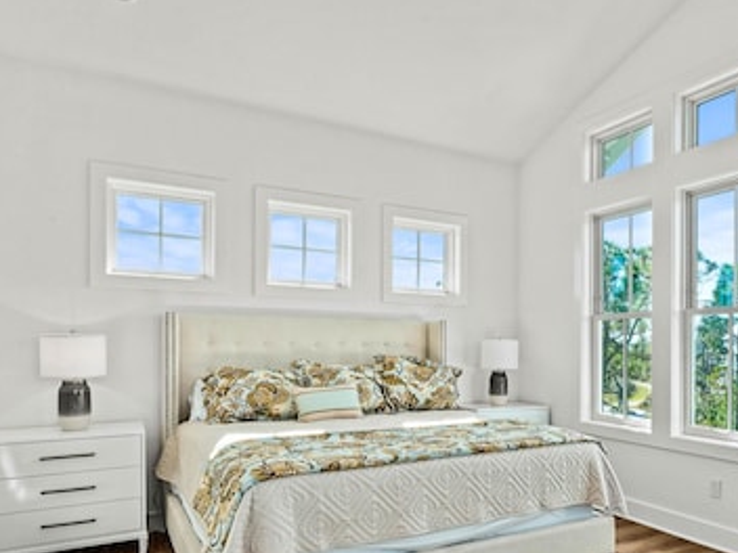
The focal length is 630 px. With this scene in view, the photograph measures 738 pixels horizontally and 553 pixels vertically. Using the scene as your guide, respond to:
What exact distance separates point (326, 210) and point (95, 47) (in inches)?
65.1

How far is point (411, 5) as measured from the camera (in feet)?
12.4

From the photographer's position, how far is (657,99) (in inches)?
155

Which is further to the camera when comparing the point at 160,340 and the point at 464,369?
the point at 464,369

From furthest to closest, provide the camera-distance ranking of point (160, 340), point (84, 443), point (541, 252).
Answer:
point (541, 252), point (160, 340), point (84, 443)

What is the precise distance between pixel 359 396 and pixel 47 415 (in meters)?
1.79

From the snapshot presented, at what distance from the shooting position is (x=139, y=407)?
4.19 metres

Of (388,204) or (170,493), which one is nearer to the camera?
(170,493)

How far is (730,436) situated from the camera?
3.35 meters

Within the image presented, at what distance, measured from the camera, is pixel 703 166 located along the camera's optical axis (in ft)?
11.8

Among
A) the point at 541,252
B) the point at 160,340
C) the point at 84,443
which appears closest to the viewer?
the point at 84,443

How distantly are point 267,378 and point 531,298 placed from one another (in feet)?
7.62

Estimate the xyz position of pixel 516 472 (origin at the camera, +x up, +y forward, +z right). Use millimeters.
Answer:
(-895, 2735, 673)

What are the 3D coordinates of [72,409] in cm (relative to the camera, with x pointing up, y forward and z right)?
(-74, 371, -156)

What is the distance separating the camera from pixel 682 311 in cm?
372

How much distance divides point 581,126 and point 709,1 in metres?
1.22

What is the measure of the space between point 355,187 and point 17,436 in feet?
8.64

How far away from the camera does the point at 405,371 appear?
14.5 ft

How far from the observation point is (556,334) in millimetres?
4809

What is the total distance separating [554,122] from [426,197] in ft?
3.85

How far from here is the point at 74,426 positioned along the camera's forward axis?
370cm

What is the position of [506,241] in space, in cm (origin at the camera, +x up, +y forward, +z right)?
(29, 537, 120)

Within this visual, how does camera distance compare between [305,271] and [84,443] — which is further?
[305,271]
